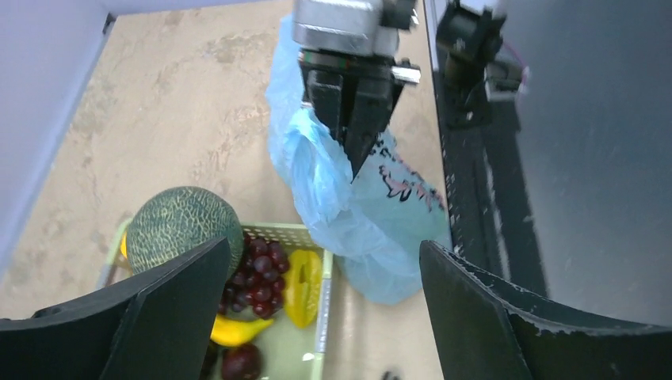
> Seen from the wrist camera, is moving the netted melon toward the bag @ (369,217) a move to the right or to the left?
right
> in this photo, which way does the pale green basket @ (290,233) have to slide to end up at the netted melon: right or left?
left
